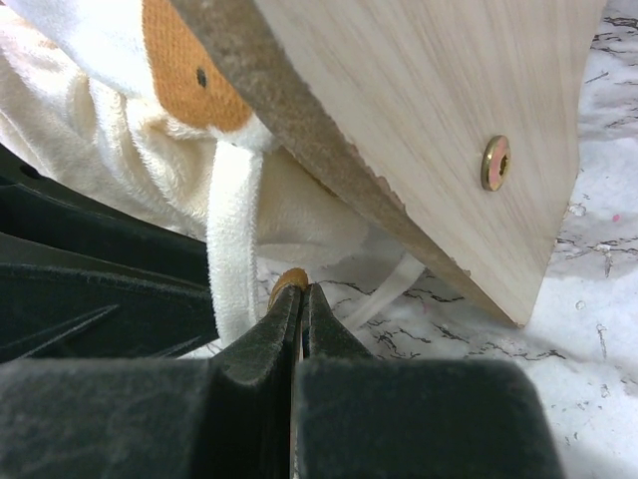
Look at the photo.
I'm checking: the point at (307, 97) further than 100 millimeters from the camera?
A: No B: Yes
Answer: A
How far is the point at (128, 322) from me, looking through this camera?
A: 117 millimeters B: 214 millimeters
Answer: A
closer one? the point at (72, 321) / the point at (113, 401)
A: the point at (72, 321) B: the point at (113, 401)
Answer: B
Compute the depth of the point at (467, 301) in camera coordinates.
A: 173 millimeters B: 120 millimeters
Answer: A
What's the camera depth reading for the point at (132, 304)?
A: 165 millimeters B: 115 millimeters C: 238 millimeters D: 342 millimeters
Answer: B
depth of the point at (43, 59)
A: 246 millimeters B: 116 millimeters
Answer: B
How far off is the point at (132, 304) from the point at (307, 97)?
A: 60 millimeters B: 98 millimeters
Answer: B
